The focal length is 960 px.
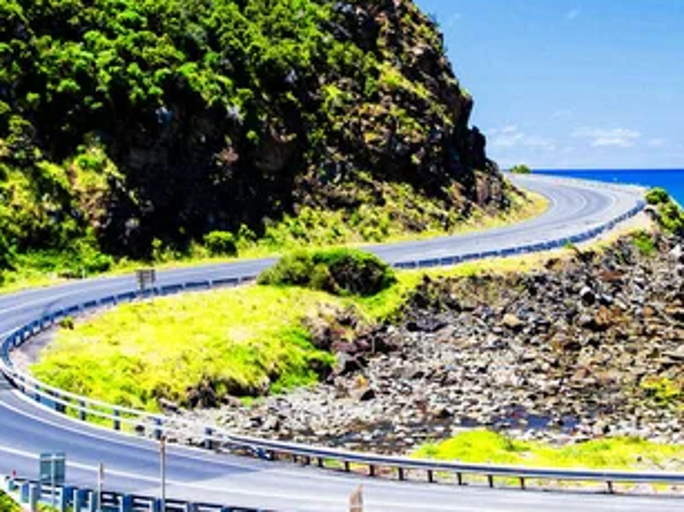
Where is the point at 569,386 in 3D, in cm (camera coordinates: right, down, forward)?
(1094, 624, 4638)

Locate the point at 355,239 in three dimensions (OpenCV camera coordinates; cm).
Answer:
(109, -136, 7635)

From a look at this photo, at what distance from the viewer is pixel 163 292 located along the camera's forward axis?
51.2 meters

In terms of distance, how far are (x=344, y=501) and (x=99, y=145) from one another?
44892 mm

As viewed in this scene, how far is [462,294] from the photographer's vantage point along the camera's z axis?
59341mm

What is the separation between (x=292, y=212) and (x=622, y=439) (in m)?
43.2

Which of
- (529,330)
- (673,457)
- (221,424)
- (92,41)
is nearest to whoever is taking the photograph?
(673,457)

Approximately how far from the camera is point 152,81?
220 feet

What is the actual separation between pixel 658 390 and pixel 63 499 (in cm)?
3119

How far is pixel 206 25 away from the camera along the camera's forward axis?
254ft

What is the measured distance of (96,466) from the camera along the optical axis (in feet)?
89.8

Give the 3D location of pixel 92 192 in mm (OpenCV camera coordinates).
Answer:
(-15729, -4068, 61514)

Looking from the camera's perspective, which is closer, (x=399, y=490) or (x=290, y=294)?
(x=399, y=490)

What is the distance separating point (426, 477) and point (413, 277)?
32.4 meters

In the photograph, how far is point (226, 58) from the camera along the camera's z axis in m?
76.6

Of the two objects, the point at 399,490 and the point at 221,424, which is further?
the point at 221,424

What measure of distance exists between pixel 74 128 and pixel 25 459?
39.7 meters

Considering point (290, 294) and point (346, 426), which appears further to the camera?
point (290, 294)

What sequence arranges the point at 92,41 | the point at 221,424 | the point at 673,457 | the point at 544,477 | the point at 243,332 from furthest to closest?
the point at 92,41
the point at 243,332
the point at 221,424
the point at 673,457
the point at 544,477

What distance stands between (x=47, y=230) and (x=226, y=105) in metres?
18.4

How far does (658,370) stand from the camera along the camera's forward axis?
4997 centimetres

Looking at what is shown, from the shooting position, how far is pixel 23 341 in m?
41.9

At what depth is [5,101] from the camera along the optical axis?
2438 inches
